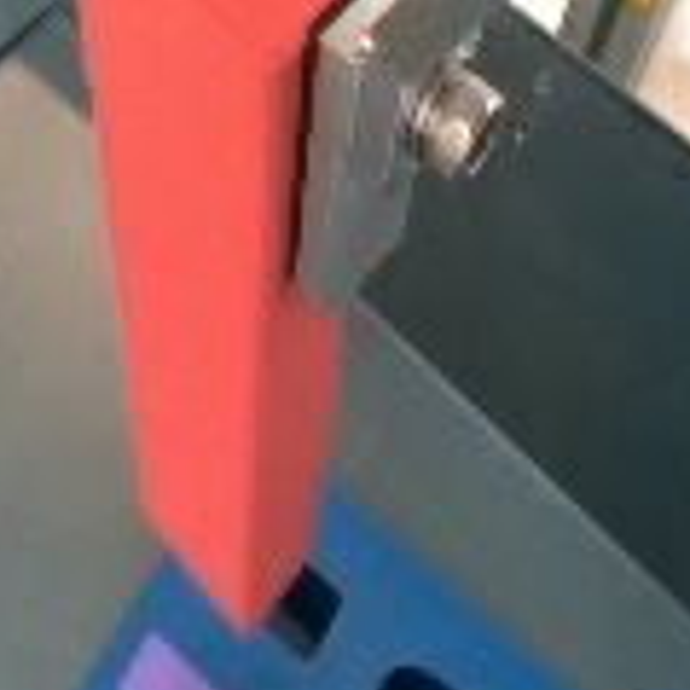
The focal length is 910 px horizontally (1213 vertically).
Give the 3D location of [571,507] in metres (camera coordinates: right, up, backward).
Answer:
(0.113, -0.062, -0.487)

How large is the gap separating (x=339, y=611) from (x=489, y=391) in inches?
5.69

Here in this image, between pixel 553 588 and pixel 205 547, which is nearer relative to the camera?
pixel 205 547

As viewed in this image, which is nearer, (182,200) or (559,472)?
(182,200)

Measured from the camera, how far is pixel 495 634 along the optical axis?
15.67 inches

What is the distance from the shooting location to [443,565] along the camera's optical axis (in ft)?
1.512

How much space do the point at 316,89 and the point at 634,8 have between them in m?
0.439

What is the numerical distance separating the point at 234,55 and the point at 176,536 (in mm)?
134

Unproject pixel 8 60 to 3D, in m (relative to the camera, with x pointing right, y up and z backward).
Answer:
(-0.214, 0.137, -0.550)

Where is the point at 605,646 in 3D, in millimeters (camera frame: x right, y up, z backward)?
(122, -108, -459)

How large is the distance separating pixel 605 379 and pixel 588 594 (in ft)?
0.266

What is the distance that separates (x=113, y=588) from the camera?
1.395ft

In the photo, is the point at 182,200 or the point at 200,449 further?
the point at 200,449

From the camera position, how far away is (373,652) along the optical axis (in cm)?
38.5

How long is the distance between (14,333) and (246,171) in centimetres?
38.9

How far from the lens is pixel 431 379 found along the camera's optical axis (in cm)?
50.5

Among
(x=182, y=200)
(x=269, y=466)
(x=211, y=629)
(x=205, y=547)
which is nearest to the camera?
(x=182, y=200)

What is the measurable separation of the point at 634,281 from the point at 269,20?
34.4 centimetres

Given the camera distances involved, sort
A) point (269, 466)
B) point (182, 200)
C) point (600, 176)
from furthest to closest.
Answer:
1. point (600, 176)
2. point (269, 466)
3. point (182, 200)

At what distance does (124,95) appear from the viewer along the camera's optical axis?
0.131 meters

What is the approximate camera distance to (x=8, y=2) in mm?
550

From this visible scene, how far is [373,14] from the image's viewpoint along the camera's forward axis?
0.107 metres

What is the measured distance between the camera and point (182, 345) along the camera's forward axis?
0.164 meters
